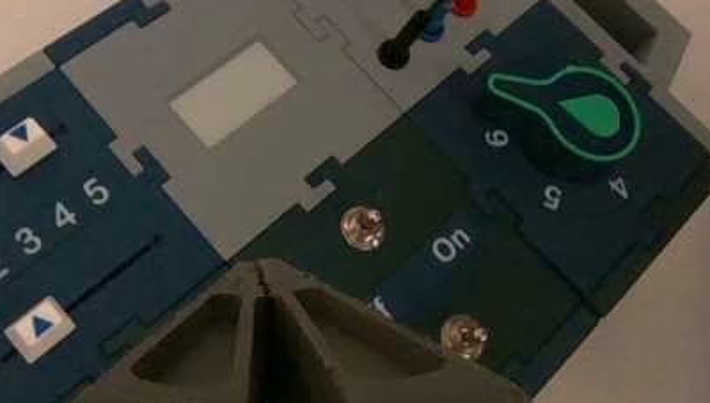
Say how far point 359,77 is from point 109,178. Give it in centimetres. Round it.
11 cm or so.

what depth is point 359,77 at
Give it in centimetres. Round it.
Maybe 32 cm.

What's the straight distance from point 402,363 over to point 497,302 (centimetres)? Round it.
Looks like 22 cm.

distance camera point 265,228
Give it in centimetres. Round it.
Somewhere near 29 cm.

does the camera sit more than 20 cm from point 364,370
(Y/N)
N

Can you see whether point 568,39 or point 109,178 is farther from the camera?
Point 568,39 lies farther out.

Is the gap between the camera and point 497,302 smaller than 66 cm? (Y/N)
Y

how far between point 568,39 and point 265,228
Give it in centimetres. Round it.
Just about 17 cm.

